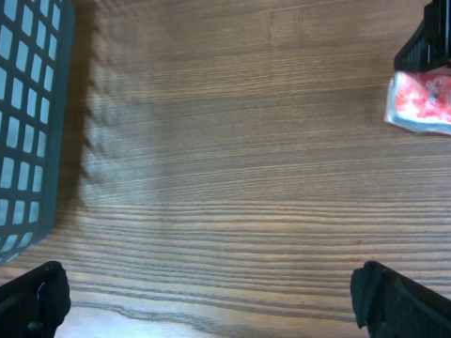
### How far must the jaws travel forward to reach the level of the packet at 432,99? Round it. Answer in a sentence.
The approach-axis offset between the TCP and the packet at 432,99 is 22 cm.

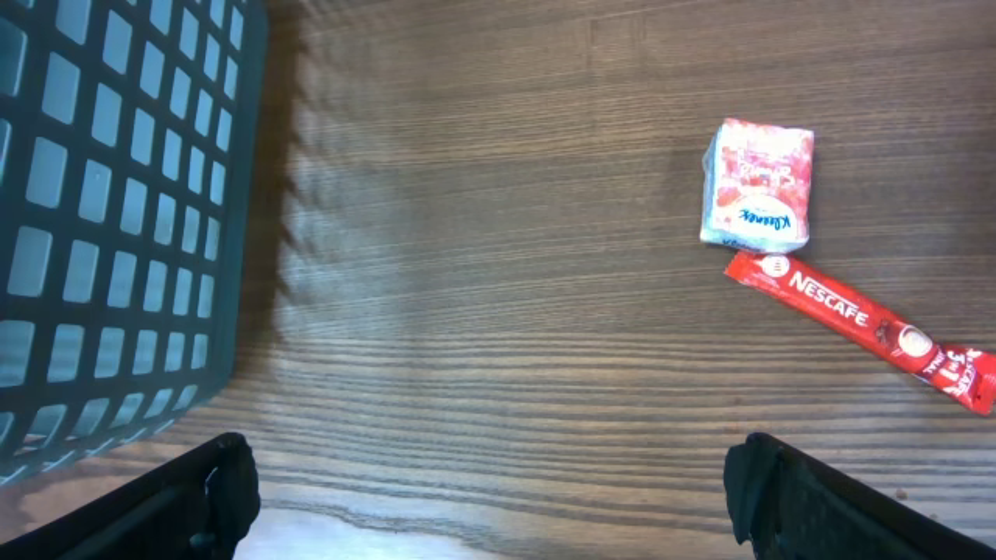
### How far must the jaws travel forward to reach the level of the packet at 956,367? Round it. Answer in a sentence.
The approach-axis offset between the TCP and the packet at 956,367 is 16 cm.

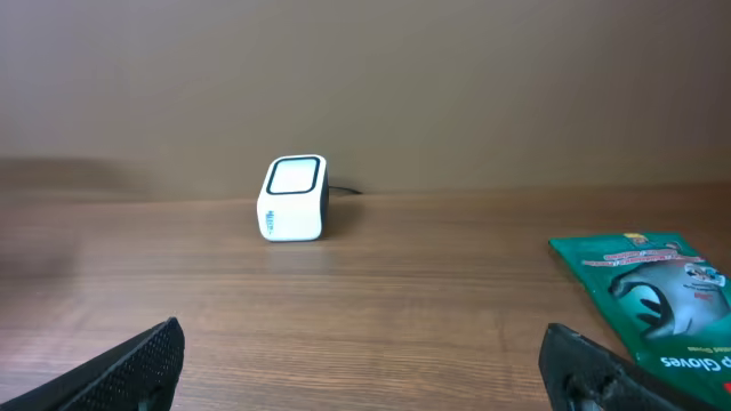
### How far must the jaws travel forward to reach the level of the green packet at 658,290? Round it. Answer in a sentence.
The approach-axis offset between the TCP and the green packet at 658,290 is 21 cm.

